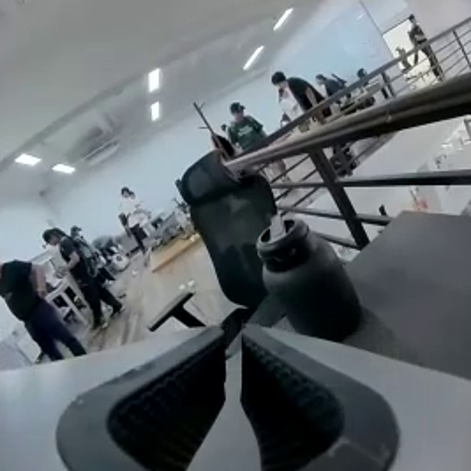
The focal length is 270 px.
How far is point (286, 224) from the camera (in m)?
0.44
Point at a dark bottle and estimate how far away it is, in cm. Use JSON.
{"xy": [302, 277], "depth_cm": 40.2}
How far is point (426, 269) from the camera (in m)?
0.42
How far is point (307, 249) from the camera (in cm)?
40.3
